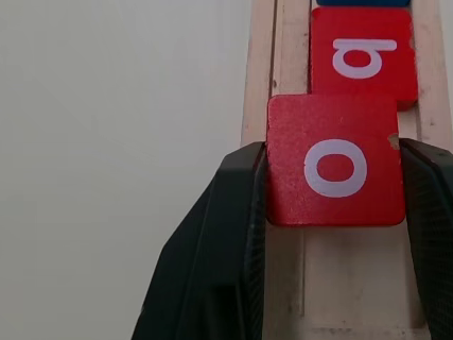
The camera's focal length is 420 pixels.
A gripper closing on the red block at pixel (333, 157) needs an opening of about 2.9 cm.
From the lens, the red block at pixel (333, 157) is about 9.2 cm away.
